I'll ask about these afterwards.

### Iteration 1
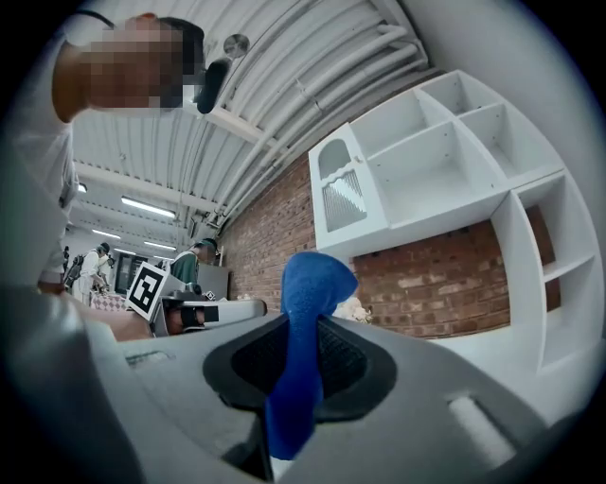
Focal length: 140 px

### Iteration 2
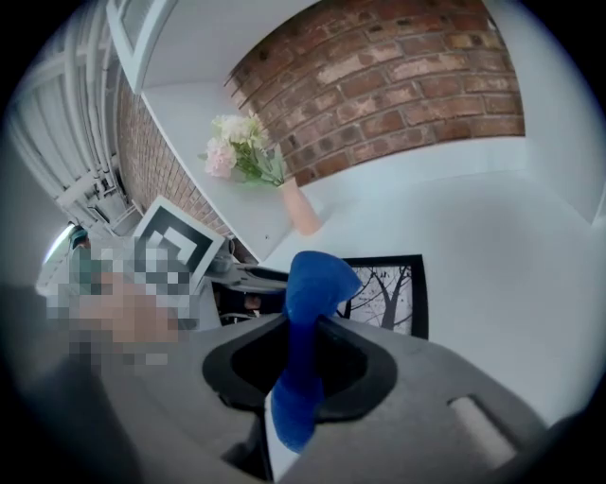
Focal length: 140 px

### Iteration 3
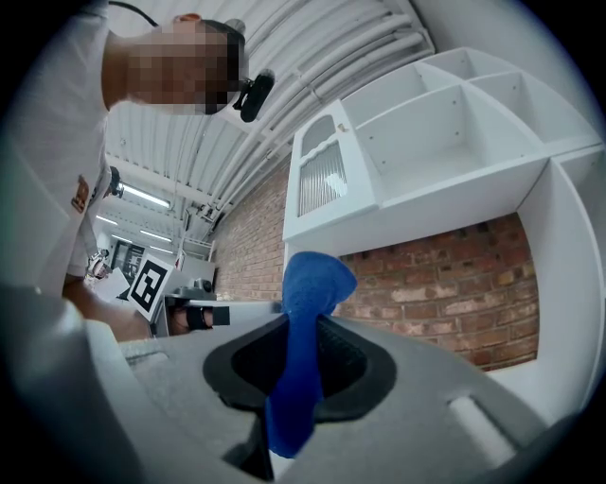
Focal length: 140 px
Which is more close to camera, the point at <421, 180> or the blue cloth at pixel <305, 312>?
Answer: the blue cloth at pixel <305, 312>
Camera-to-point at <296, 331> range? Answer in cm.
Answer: about 9.4 centimetres
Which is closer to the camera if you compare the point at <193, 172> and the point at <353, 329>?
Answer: the point at <353, 329>
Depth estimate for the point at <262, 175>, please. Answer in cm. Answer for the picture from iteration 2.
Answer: about 25.5 centimetres
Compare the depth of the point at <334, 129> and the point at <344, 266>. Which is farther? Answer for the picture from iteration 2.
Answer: the point at <334, 129>
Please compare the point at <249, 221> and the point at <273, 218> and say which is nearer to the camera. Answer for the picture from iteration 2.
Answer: the point at <249, 221>
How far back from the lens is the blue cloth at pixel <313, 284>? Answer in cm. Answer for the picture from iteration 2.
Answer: about 10.8 centimetres
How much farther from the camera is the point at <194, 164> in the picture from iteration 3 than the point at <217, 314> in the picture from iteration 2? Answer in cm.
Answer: 176.5 centimetres
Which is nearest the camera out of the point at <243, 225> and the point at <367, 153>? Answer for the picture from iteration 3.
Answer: the point at <367, 153>
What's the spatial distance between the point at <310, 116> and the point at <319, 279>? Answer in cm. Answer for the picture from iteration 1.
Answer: about 148.4 centimetres
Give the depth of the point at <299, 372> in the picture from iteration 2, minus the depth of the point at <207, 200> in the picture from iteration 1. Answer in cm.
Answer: -241.1 centimetres
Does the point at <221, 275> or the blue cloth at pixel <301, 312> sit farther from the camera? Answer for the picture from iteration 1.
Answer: the point at <221, 275>
